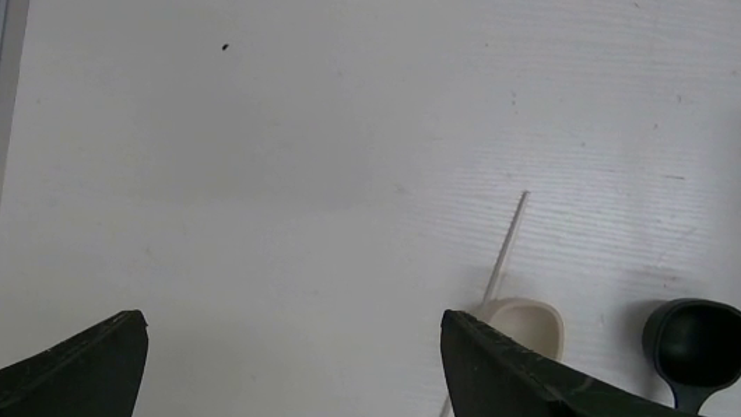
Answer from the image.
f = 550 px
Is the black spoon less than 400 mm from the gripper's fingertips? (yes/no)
Yes
